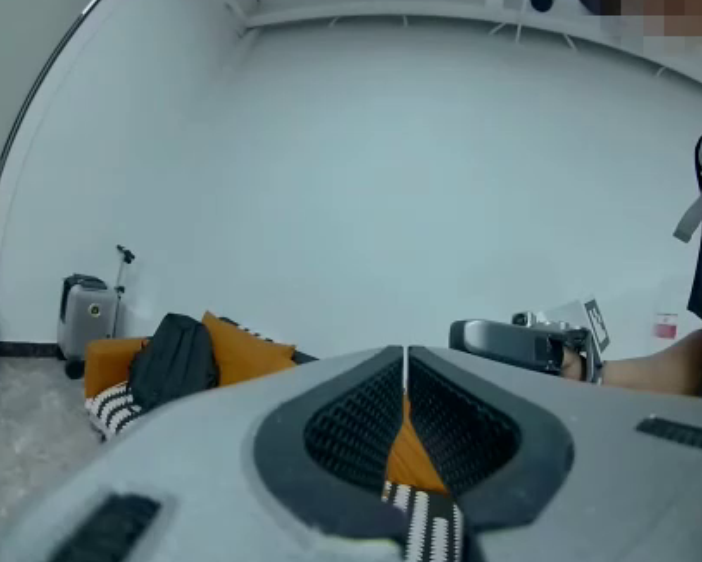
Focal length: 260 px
### how far away is the surface at x=299, y=292 from the camera in this shot
(in cm)
127.4 cm

### Which has more distance from the camera: the surface at x=394, y=161 or the surface at x=292, y=112?
the surface at x=292, y=112

### How much is the distance from the surface at x=537, y=54 to the surface at x=628, y=85? (in cm)
60.5 cm

